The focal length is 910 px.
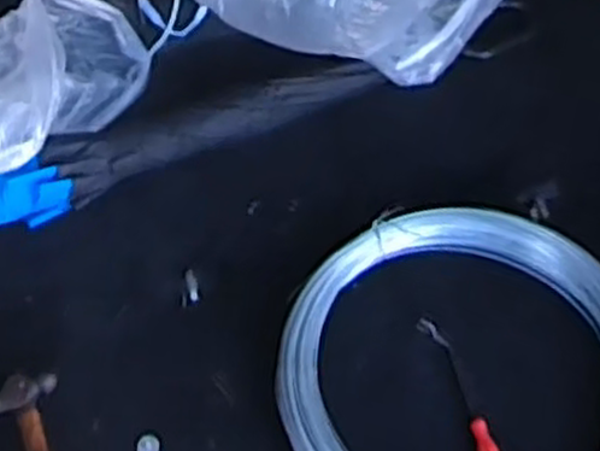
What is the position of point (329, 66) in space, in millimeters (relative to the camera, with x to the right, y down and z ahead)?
(41, -219, 1259)

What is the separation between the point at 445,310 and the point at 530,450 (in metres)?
0.187

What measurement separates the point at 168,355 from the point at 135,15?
1.619 ft

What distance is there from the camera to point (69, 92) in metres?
1.224

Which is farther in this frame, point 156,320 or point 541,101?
point 541,101

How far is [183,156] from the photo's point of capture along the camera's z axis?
46.96 inches

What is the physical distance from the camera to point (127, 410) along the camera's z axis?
41.63 inches

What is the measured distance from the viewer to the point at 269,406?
3.507ft

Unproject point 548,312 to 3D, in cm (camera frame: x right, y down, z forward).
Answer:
(29.4, 10.4, 108.1)

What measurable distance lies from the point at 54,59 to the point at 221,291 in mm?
360

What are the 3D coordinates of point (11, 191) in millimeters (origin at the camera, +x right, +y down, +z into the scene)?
(-366, -44, 1139)

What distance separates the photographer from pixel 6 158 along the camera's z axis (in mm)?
1106

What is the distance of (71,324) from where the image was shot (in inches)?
43.89

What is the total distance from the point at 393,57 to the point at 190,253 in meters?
0.371

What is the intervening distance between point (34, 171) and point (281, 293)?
1.154ft

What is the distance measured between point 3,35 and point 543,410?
82.3cm

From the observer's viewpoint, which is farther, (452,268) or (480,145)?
(480,145)

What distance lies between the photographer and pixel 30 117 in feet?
3.606

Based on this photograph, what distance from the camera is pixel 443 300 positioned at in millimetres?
1096

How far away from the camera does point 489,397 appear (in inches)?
41.62

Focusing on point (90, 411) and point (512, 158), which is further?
point (512, 158)
